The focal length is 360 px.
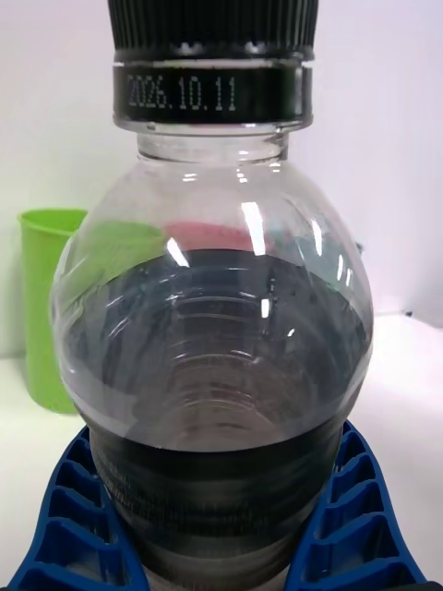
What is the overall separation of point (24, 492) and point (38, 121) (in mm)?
409

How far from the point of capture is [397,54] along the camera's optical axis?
2.093ft

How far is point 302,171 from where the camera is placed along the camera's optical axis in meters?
0.652

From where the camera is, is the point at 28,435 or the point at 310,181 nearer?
the point at 28,435

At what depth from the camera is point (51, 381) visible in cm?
42.5

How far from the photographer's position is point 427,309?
108.5cm

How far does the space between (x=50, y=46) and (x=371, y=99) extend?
537 mm

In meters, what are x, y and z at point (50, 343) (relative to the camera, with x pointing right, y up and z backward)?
(-0.193, -0.052, -0.410)

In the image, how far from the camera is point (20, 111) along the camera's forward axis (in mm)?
423

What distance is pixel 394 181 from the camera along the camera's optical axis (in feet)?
2.556

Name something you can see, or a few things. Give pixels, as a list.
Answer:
- bottle (216,322)

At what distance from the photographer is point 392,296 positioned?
3.167 feet

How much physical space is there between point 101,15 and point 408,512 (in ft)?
2.138

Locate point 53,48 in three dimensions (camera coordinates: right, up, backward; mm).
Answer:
(-192, 286, -413)

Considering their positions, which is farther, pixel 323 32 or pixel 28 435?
pixel 323 32

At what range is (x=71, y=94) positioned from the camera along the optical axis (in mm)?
441

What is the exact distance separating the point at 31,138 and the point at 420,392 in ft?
2.307

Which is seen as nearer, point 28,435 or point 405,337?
point 28,435
